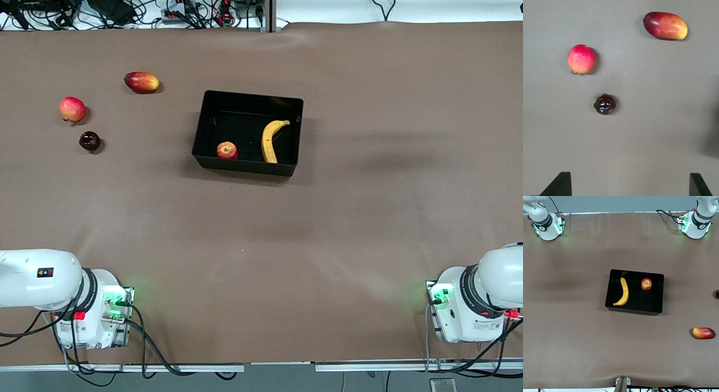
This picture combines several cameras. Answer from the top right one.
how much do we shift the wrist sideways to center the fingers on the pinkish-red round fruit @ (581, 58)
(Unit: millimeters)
Left: 154 mm.
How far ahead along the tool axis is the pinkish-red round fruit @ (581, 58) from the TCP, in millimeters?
About 384 mm.
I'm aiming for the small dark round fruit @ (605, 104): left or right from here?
Left.
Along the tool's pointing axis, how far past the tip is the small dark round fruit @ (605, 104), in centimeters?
About 41.1 cm.
